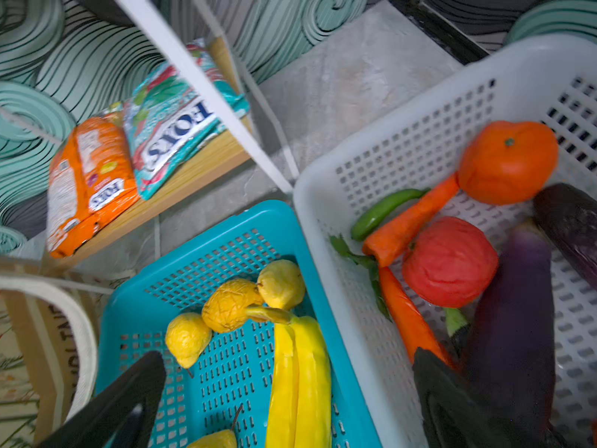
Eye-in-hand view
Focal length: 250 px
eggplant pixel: (515, 310)
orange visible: Yes.
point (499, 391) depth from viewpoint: 17.1 centimeters.
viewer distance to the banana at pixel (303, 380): 25.3 centimeters.
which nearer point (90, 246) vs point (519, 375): Point (519, 375).
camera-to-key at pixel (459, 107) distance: No key visible.
